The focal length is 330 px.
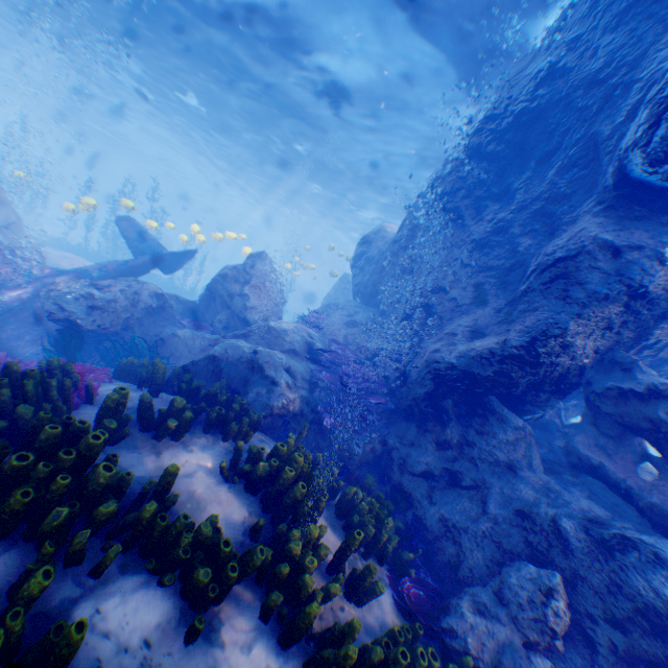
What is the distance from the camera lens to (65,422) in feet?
11.4

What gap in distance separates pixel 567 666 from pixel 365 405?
182 inches

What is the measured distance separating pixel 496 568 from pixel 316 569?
3057 millimetres

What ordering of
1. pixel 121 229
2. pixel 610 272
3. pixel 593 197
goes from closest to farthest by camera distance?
pixel 610 272 < pixel 593 197 < pixel 121 229

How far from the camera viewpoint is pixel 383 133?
625 inches

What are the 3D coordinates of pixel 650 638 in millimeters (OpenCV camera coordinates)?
(4038, 3879, 4258)

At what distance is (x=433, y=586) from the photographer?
4922 millimetres

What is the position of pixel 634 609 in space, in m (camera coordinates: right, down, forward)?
(3.93, 3.60, 4.38)

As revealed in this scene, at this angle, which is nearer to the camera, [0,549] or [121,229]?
[0,549]

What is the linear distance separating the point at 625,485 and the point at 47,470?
7967mm

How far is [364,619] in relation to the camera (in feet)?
13.0

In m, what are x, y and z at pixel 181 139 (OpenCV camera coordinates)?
(-13.72, -17.47, 29.97)

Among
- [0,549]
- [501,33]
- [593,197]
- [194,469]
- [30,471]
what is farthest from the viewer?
[501,33]

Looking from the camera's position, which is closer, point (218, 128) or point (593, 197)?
point (593, 197)

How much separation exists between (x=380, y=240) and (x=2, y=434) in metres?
12.9

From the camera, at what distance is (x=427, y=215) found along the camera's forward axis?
10734 millimetres

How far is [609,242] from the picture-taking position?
5.71 metres

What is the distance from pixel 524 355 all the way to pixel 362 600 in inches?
179

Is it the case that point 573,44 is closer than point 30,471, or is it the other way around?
point 30,471

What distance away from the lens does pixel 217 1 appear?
39.0 ft

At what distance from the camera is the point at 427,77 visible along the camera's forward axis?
11.4 m

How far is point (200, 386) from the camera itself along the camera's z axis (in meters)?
6.52

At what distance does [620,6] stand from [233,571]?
1102 cm
